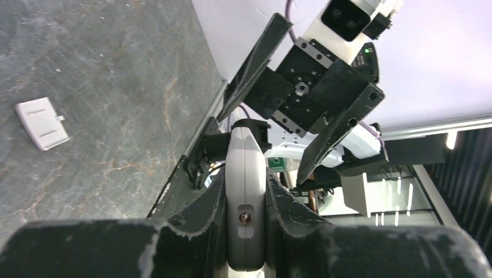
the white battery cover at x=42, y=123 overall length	5 centimeters.
